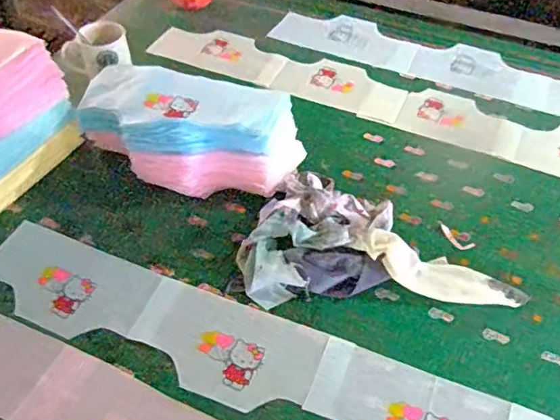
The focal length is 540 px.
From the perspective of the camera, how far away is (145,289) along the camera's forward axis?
75.2 cm

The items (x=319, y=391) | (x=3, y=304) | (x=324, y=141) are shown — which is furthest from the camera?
(x=324, y=141)

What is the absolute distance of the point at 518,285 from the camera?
2.450ft

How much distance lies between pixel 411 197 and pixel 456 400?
0.332 meters

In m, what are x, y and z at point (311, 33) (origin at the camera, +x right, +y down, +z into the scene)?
(0.069, -0.386, 1.185)

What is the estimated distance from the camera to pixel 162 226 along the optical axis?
2.716 feet

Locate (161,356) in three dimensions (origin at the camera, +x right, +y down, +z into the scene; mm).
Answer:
(-152, 189, 695)

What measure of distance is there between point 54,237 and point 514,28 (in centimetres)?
139.5

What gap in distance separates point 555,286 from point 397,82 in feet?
1.621

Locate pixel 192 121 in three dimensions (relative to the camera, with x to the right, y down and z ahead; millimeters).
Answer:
(-127, -128, 785)

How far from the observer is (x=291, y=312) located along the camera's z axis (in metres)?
0.731

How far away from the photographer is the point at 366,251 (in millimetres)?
753

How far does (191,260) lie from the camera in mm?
791

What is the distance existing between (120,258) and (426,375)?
1.479 ft

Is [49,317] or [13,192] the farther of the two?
[13,192]

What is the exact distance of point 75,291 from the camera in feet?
2.466

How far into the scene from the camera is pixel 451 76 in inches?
41.67

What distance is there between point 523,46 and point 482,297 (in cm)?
108.8

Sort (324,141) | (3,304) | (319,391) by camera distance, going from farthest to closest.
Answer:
(324,141) > (3,304) > (319,391)

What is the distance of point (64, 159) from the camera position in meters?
0.907

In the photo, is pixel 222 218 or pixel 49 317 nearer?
pixel 49 317

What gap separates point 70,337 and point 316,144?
1.607 feet

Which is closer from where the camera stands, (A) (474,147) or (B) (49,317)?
(B) (49,317)
